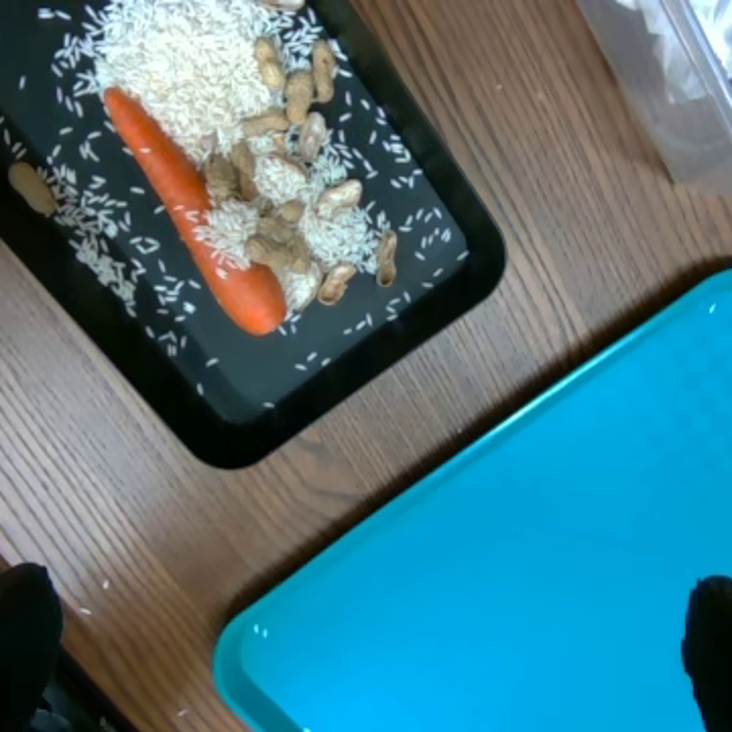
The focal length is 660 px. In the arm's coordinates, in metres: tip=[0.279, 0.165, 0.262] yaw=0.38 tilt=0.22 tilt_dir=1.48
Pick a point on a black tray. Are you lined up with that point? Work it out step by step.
Black tray: pixel (234, 405)
Where the gripper would land: (321, 303)
Offset right in the image ~ -0.049 m
Offset up in the image ~ -0.058 m
Image right, in the arm's axes = (cos(yaw), sin(yaw)) = (cos(0.38), sin(0.38)) = (0.929, 0.371)
Image up, in the arm's axes = (-sin(yaw), cos(yaw)) = (-0.371, 0.929)
Move = offset right * image right + offset up * image up = -0.049 * (0.929, 0.371) + (-0.058) * (-0.371, 0.929) = (-0.024, -0.072) m
Goal = tip + move = (0.279, 0.165) + (-0.024, -0.072) = (0.255, 0.093) m
Length of the move = sqrt((-0.024)**2 + (-0.072)**2) = 0.076 m
Lined up (within 0.02 m)? 0.076 >= 0.02, so no
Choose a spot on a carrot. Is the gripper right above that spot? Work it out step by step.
Carrot: pixel (247, 291)
Where the gripper would land: (321, 303)
Offset right in the image ~ -0.037 m
Offset up in the image ~ 0.009 m
Image right, in the arm's axes = (cos(yaw), sin(yaw)) = (cos(0.38), sin(0.38)) = (0.929, 0.371)
Image up, in the arm's axes = (-sin(yaw), cos(yaw)) = (-0.371, 0.929)
Move = offset right * image right + offset up * image up = -0.037 * (0.929, 0.371) + 0.009 * (-0.371, 0.929) = (-0.038, -0.005) m
Goal = tip + move = (0.279, 0.165) + (-0.038, -0.005) = (0.241, 0.160) m
Length of the move = sqrt((-0.038)**2 + (-0.005)**2) = 0.038 m
Lined up (within 0.02 m)? 0.038 >= 0.02, so no
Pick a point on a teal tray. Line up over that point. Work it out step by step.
Teal tray: pixel (700, 464)
Where the gripper would land: (321, 303)
Offset right in the image ~ 0.227 m
Offset up in the image ~ -0.099 m
Image right, in the arm's axes = (cos(yaw), sin(yaw)) = (cos(0.38), sin(0.38)) = (0.929, 0.371)
Image up, in the arm's axes = (-sin(yaw), cos(yaw)) = (-0.371, 0.929)
Move = offset right * image right + offset up * image up = 0.227 * (0.929, 0.371) + (-0.099) * (-0.371, 0.929) = (0.248, -0.008) m
Goal = tip + move = (0.279, 0.165) + (0.248, -0.008) = (0.527, 0.157) m
Length of the move = sqrt(0.248**2 + (-0.008)**2) = 0.248 m
Lined up already (within 0.02 m)? 0.248 >= 0.02, so no
